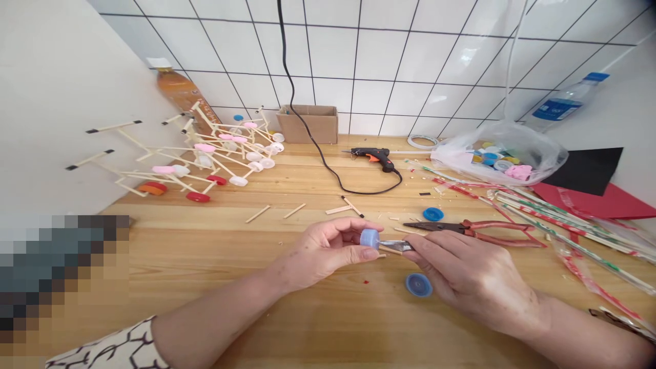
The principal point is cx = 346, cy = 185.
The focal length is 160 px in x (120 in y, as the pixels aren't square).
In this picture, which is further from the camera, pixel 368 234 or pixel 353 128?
pixel 353 128

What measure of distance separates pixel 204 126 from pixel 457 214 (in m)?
0.634

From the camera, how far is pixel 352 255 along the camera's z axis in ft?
0.527

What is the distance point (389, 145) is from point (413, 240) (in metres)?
0.395

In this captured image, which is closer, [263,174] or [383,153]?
[263,174]

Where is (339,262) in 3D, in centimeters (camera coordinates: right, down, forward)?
(-0.7, 9.9, 15.5)

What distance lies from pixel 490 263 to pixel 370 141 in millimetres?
454

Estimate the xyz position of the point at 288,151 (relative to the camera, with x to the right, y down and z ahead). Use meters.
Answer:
(-0.161, -0.123, 0.442)

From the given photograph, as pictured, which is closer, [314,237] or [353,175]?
[314,237]

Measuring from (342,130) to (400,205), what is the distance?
1.199 feet

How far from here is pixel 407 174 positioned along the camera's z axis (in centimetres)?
38.0

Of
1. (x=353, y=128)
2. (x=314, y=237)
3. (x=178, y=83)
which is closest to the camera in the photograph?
(x=314, y=237)

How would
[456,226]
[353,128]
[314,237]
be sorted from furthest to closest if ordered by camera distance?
[353,128]
[456,226]
[314,237]

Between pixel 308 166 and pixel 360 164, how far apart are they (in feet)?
0.430

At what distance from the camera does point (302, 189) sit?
0.331 m

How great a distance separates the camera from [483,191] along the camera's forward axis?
1.157 ft

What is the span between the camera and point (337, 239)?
19.9 centimetres

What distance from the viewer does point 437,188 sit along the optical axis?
0.349 meters

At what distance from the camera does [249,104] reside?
440mm

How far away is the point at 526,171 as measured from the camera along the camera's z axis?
0.356 meters

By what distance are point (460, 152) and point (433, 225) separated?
0.928ft

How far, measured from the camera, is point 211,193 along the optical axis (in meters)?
0.322

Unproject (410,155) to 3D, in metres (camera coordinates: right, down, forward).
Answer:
(0.176, -0.107, 0.442)
